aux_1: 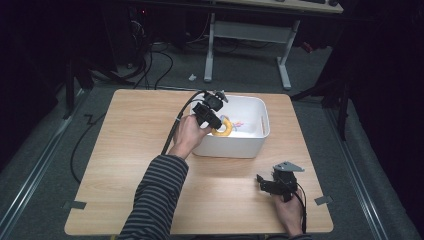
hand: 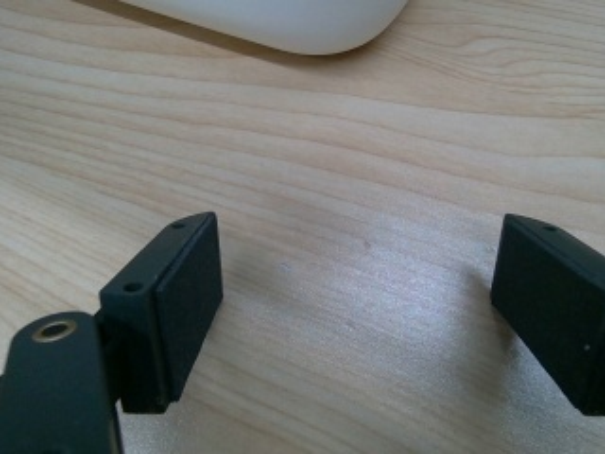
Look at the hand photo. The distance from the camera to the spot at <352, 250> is 10.8 centimeters.
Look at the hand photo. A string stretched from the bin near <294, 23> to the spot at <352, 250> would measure 7.3 centimeters.
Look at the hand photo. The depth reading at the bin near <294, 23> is 12.7 centimeters.
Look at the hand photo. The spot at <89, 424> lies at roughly 4.5 centimeters from the camera.
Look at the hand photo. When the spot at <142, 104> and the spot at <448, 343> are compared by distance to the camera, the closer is the spot at <448, 343>.
